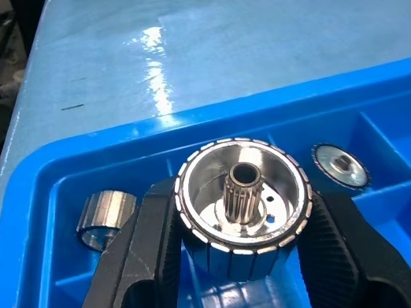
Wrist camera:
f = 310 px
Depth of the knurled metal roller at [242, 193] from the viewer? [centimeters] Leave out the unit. 8.0
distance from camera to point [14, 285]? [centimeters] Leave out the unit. 10.2
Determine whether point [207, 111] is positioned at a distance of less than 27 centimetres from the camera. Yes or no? yes
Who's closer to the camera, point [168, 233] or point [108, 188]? point [168, 233]
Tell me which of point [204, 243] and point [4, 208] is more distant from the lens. point [4, 208]
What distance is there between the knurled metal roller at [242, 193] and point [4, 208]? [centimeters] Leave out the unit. 10.2
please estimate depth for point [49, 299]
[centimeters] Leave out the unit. 11.0
